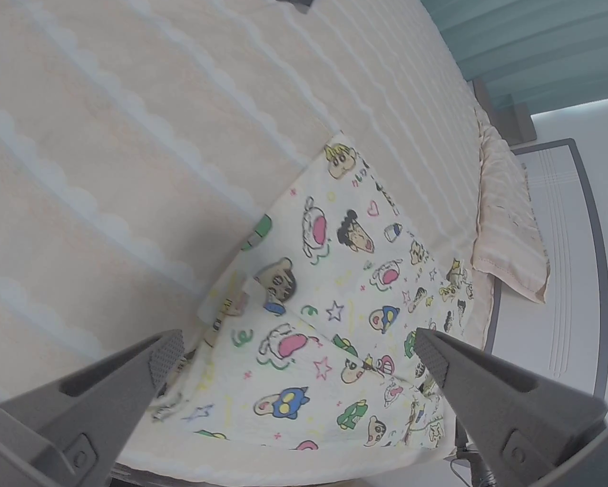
How far away from the viewer does the spot at pixel column 170, row 79 sit?
a) 318 mm b) 77 mm c) 648 mm d) 156 mm
Answer: d) 156 mm
Estimate the distance between the camera and the spot at pixel column 289, row 362.
a) 212 mm b) 377 mm c) 119 mm
Answer: a) 212 mm
How distant is the spot at pixel column 241, row 330 from the spot at pixel column 323, row 309?
a) 99 mm b) 282 mm c) 167 mm d) 58 mm
Answer: a) 99 mm
Going by depth from the camera, is the spot at pixel column 168, row 350 the nearer one relative to the spot at pixel column 241, row 330?
a) Yes b) No
Answer: a) Yes
